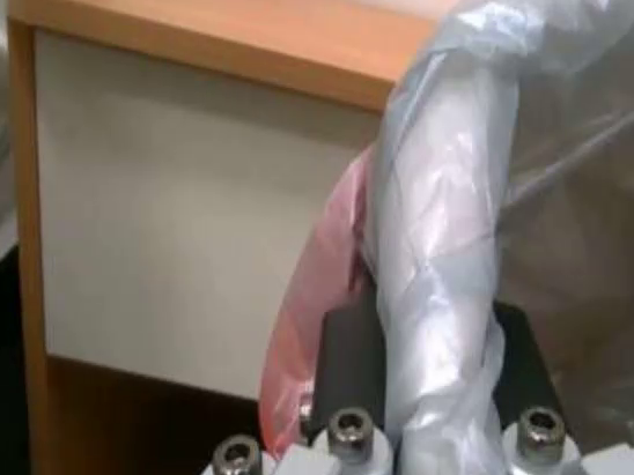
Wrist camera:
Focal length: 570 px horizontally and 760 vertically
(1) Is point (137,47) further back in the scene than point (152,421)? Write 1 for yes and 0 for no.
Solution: 0
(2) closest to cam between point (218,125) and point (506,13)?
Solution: point (506,13)
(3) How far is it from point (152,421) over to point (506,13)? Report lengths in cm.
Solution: 53.5
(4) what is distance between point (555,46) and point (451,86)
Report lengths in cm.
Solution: 2.5
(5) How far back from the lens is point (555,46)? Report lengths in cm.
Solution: 12.4
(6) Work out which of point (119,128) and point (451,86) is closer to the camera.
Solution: point (451,86)
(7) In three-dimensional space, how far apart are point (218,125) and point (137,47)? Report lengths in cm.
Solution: 4.6
